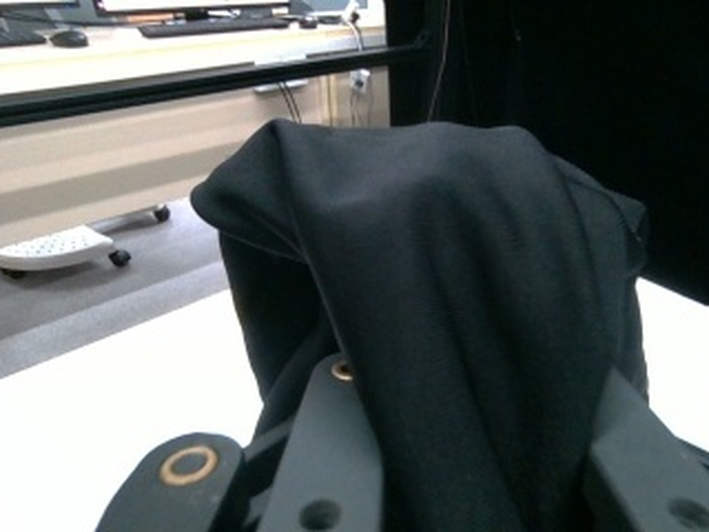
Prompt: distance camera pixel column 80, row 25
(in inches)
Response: ~58.1 in

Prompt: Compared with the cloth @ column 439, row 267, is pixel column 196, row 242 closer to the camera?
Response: nope

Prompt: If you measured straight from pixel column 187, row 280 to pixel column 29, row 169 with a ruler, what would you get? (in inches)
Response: ~22.5 in

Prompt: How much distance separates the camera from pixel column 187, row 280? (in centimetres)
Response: ~165.8 cm

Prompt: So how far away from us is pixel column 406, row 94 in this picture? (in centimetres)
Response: ~145.7 cm

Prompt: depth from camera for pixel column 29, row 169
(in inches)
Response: ~47.7 in

